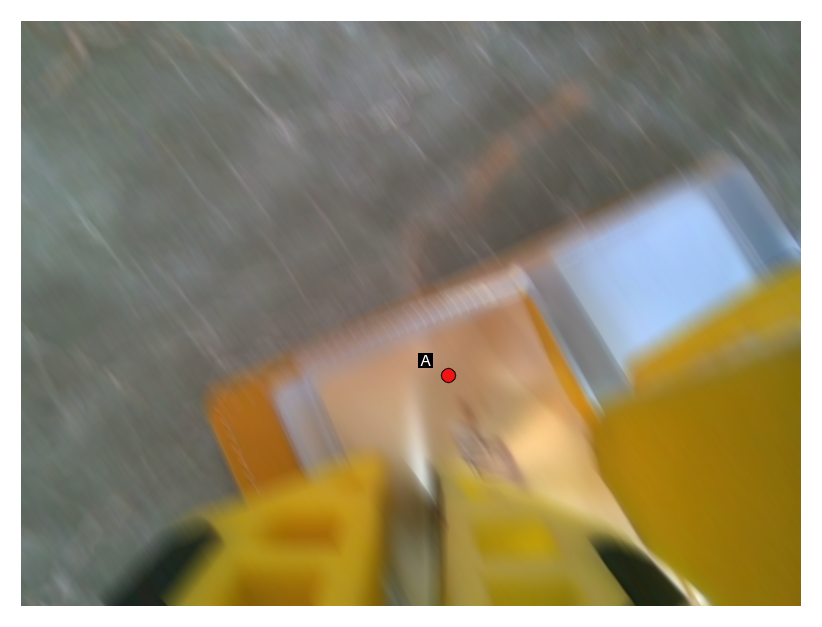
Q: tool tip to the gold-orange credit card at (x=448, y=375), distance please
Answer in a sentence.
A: It's 2.6 cm.
